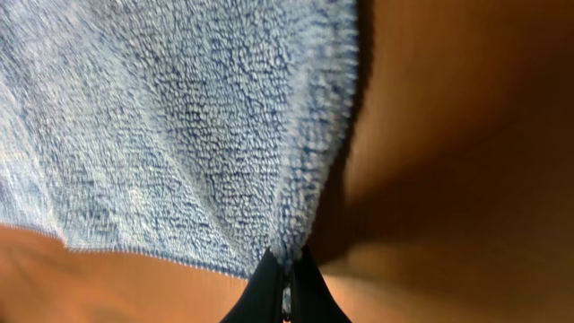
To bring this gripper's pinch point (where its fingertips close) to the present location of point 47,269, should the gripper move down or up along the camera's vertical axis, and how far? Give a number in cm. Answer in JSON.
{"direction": "down", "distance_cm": 4.0}

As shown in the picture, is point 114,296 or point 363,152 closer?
point 363,152

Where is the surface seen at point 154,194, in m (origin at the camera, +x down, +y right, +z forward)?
(0.014, -0.053, 0.118)

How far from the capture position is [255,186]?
0.10 meters

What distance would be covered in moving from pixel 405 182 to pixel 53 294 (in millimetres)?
255

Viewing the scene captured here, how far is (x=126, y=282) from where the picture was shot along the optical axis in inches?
6.07

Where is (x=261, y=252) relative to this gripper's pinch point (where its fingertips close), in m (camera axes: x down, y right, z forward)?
(-0.002, -0.008, 0.009)

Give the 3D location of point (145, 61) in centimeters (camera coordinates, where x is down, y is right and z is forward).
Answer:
(-3.3, -4.6, 9.6)

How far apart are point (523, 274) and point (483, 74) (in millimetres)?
49

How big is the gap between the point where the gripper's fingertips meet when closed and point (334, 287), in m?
0.02

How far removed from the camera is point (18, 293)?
0.24m

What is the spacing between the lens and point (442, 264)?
78mm

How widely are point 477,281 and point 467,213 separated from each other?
0.77 inches

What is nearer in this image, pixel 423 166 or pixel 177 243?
pixel 423 166

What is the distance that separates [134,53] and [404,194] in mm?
96

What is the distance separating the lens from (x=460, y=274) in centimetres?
7.6

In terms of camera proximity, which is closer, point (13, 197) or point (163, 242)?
point (163, 242)

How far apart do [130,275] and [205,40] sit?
5.05 inches

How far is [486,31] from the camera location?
0.06 metres

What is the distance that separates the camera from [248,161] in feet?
0.31

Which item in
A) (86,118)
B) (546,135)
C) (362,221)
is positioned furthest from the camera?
(86,118)

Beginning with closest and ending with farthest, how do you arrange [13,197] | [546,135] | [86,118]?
[546,135] → [86,118] → [13,197]

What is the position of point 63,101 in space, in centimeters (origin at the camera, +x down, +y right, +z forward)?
(-2.4, -9.2, 11.9)

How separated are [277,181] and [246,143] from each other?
16 mm

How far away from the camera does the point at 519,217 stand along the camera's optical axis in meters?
0.07

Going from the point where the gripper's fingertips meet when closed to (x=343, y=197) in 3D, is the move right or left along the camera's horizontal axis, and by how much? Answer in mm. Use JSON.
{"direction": "right", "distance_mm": 17}

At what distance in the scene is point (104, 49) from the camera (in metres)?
0.10
